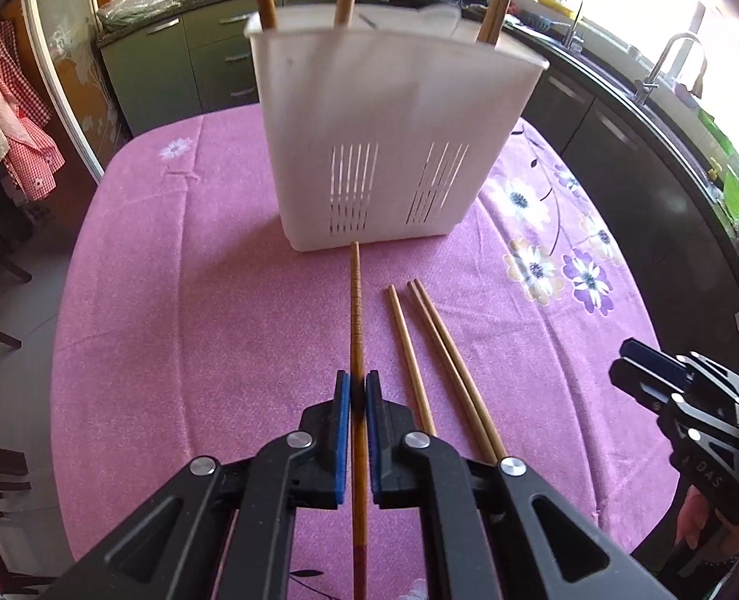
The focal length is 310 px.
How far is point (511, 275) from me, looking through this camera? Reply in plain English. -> The distance between the lens and point (511, 275) is 9.2 inches.
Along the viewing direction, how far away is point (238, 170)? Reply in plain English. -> The camera is separated from point (238, 170) by 10.0 inches.
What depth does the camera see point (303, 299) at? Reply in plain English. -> The distance from the camera to point (303, 299) is 8.1 inches.
